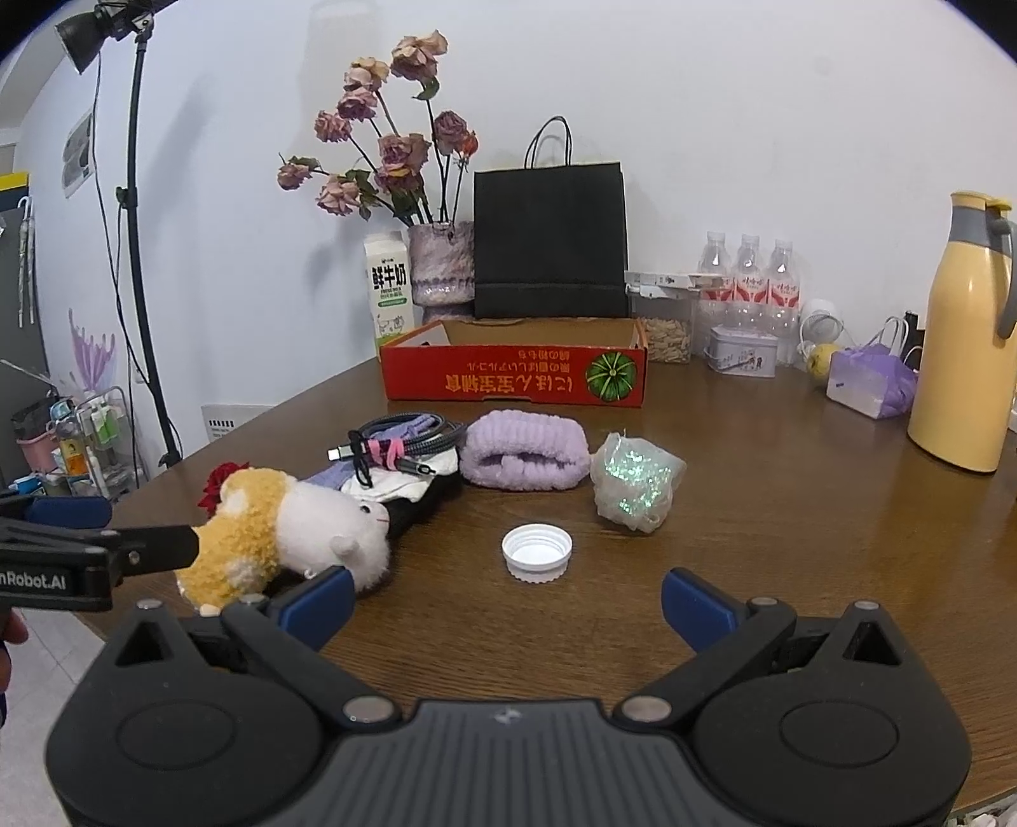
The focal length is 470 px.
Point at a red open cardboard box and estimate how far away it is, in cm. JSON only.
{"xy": [515, 376], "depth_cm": 55.0}
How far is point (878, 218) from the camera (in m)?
0.582
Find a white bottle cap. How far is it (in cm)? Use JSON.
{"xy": [538, 551], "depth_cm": 27.5}
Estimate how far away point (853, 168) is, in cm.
56.0
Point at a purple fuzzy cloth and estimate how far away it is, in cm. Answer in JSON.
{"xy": [525, 458], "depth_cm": 36.7}
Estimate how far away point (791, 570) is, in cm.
25.8
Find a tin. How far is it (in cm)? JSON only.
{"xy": [744, 354], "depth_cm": 65.3}
